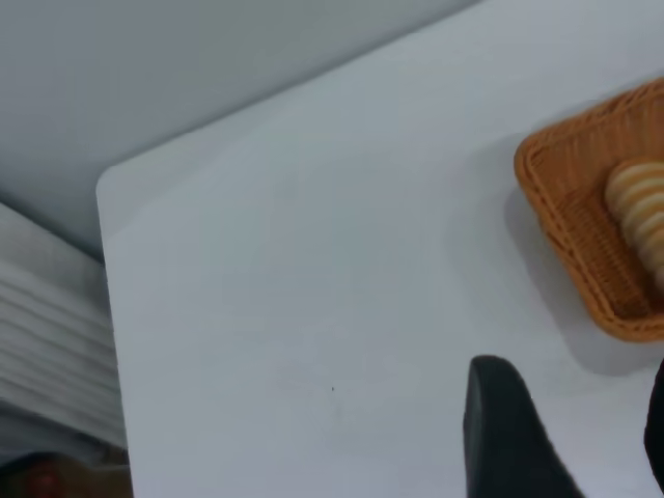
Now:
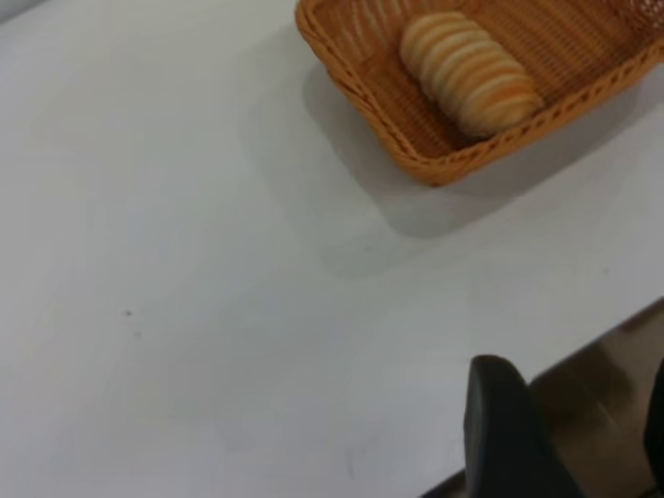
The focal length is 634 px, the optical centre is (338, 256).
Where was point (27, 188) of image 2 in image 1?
[260, 261]
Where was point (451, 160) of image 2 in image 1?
[646, 327]
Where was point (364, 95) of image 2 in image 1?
[570, 250]
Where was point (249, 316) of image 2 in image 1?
[431, 414]
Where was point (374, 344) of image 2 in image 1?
hidden
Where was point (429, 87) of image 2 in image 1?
[629, 235]
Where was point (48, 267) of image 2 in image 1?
[270, 334]
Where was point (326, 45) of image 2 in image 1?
[539, 194]
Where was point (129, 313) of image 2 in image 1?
[330, 388]
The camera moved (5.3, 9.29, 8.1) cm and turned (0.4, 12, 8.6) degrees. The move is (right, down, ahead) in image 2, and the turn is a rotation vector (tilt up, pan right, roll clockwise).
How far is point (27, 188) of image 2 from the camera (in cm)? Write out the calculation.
Same point in image 1: (260, 261)
Lens distortion: small
Without the rotation = (260, 261) rotated by (-0.4, -12, -8.6) degrees = (122, 288)
Parallax in y = 288 - 188 = 100 px
Pixels from centre = 288 - 256 = 32 px
Depth = (focal length · move down - pixels from centre · move ahead) / parallax = (634 · 9.29 - 32 · 8.1) / 100 = (5889.86 - 259.2) / 100 = 5630.66 / 100 = 56.3 cm
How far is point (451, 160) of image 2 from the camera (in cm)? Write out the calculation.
Same point in image 1: (646, 327)
Lens distortion: small
Without the rotation = (646, 327) rotated by (-0.4, -12, -8.6) degrees = (502, 292)
Parallax in y = 292 - 160 = 132 px
Pixels from centre = 292 - 256 = 36 px
Depth = (focal length · move down - pixels from centre · move ahead) / parallax = (634 · 9.29 - 36 · 8.1) / 132 = (5889.86 - 291.6) / 132 = 5598.26 / 132 = 42.4 cm
